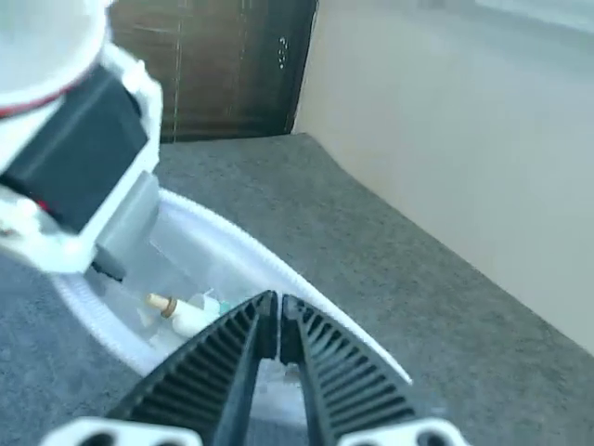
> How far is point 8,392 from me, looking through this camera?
250 millimeters
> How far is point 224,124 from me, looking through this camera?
664 millimeters
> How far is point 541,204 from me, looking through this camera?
416 millimeters
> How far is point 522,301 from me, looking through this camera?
446 millimeters
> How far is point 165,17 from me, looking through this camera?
539 millimeters
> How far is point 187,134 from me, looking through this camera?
641 millimeters
